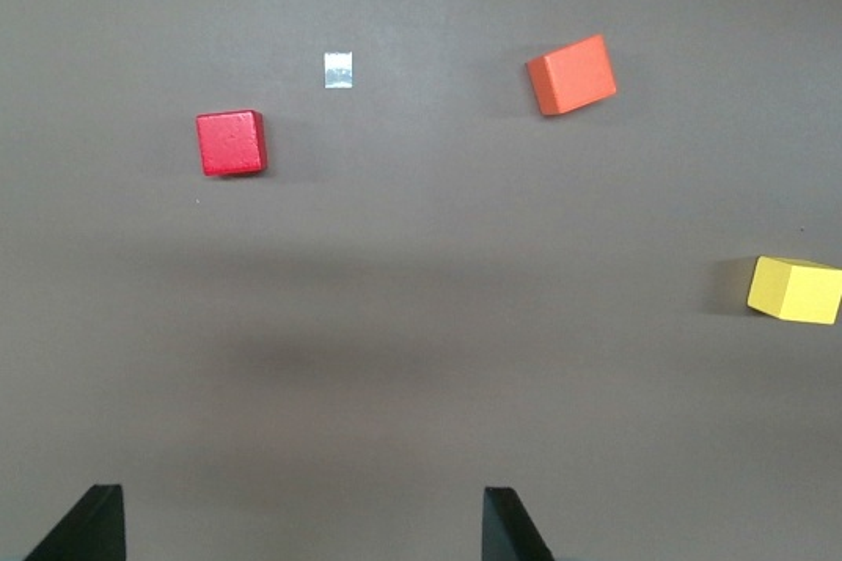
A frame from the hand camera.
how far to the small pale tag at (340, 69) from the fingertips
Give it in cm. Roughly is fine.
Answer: ~43 cm.
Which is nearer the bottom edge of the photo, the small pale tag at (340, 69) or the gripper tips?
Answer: The gripper tips.
